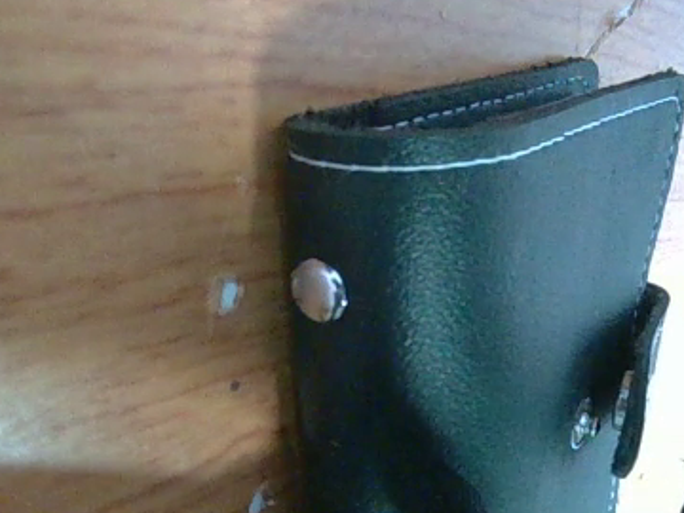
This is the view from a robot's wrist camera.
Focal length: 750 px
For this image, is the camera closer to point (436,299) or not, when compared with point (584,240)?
yes

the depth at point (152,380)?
around 7.2 cm

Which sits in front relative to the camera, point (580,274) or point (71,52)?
point (71,52)

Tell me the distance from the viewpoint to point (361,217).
around 7.0 cm

